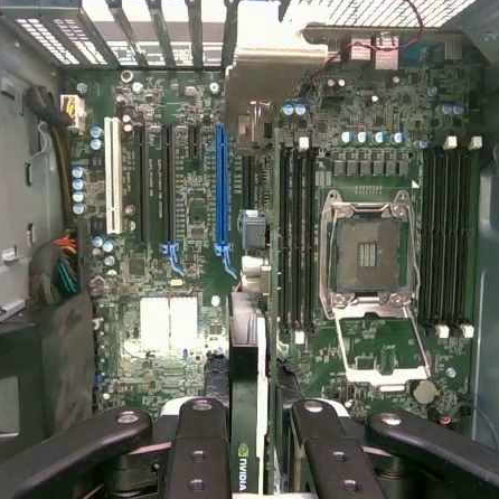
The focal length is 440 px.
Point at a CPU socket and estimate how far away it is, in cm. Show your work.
Location: (367, 250)
Endpoints: (368, 201), (368, 312)
Span in pixels = 312 - 201 = 111 px
True span ≈ 8.7 cm
Depth = focal length * true span / span in pixels = 440 * 8.7 / 111 = 34.5 cm
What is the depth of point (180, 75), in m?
0.337
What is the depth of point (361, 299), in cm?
34.9
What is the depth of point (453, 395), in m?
0.367
